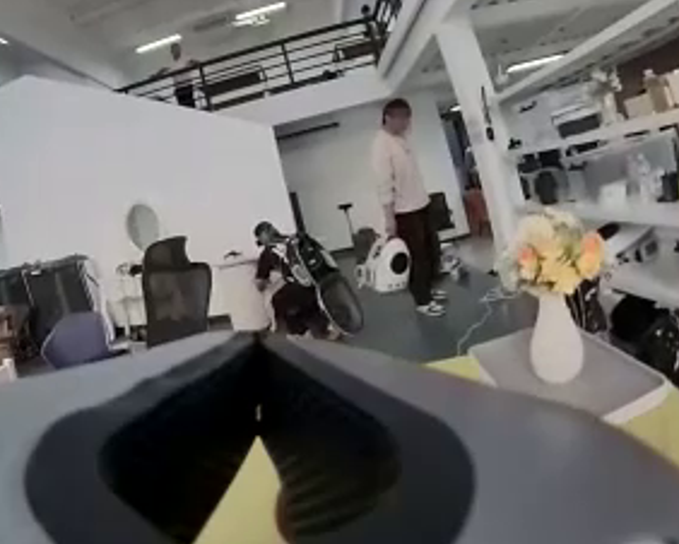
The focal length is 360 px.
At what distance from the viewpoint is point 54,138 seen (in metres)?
3.301

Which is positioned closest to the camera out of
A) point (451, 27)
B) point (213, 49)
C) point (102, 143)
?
point (451, 27)

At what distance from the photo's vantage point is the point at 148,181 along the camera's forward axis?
3.544m

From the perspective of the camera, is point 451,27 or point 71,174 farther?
point 71,174

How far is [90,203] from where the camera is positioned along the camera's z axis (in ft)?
11.576

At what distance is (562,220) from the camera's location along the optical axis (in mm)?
671

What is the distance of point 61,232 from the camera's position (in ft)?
11.671

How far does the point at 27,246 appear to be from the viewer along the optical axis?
11.600 ft

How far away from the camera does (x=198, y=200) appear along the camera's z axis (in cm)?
363.9

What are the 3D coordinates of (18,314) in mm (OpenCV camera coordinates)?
(-3224, 672, 2983)

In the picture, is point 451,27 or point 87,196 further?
point 87,196

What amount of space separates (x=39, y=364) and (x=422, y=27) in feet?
16.643

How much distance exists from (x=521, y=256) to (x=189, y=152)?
3.642m

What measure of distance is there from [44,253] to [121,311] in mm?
1243

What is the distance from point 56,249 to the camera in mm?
3585

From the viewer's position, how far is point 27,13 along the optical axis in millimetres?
3613

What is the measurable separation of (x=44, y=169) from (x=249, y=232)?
2711 millimetres

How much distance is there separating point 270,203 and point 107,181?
1.936m

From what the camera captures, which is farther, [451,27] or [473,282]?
[473,282]

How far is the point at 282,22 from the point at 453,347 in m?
7.579

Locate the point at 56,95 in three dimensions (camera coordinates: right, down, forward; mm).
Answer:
(-3409, -1975, 3175)

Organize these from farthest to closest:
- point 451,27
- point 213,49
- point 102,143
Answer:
1. point 213,49
2. point 102,143
3. point 451,27

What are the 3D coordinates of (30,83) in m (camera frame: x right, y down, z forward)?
(-3.888, -2.177, 3.094)
